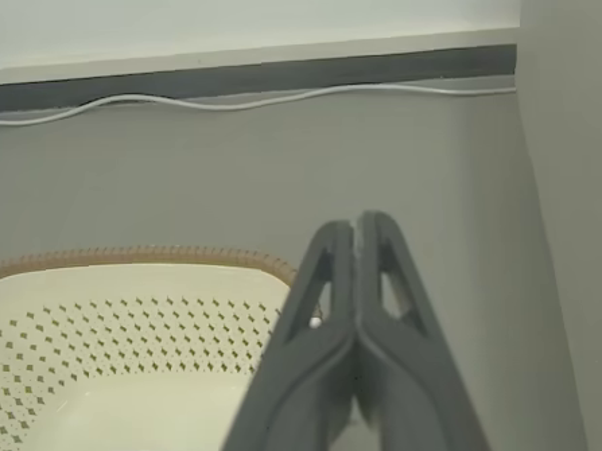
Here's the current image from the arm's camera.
So how far away from us is the surface at <182, 411> in this picture? Tell me briefly.
Answer: Estimated at 57.5cm.
Camera-to-surface at <190, 27> range? Tell me briefly.
Answer: Roughly 81.1cm.
depth of the surface at <113, 20>
Tell me briefly.
Answer: It's about 81.5cm away.
Given the surface at <208, 175> and the surface at <500, 241>, return the one farther from the camera. Tell me briefly.
Answer: It would be the surface at <208, 175>.
In this picture, how far from the camera is the surface at <175, 232>? Tell me briefly.
Answer: Somewhere near 71.9cm.
Camera-to-surface at <19, 376> range? Tell me briefly.
Answer: 56.2cm from the camera.
In three-dimensional space, how far apart are the surface at <19, 376> and the surface at <175, 232>? Tell me briefly.
Answer: About 21.6cm, straight-line.
